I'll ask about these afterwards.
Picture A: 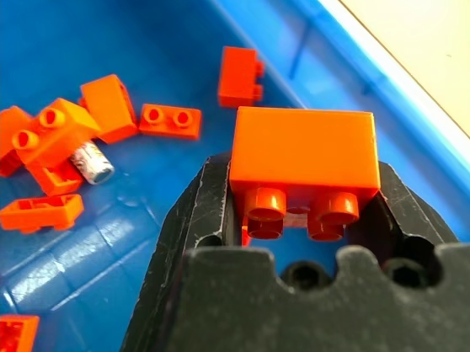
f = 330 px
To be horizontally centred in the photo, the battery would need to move right.
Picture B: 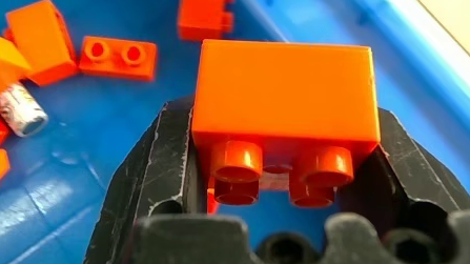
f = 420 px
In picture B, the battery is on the left.
